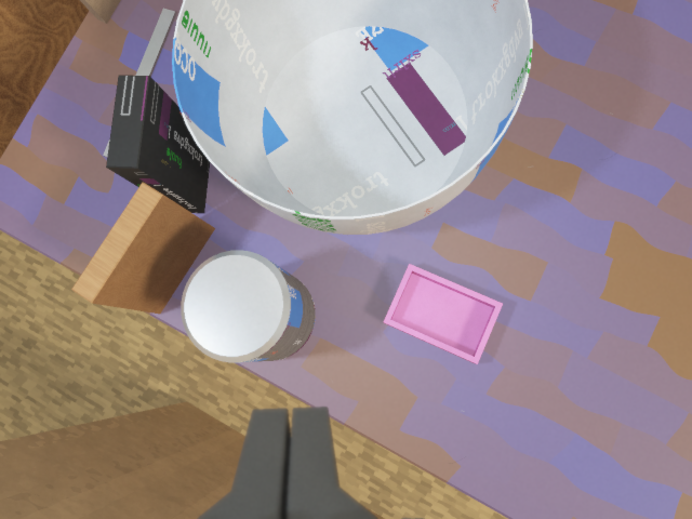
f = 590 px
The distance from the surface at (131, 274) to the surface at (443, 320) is 9.4 inches.
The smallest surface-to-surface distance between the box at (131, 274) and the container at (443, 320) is 6.5 inches.
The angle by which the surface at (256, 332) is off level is 0 deg.
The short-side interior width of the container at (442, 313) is 1.7 inches.
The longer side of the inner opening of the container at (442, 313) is 2.7 inches.
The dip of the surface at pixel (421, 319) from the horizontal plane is 0 deg.
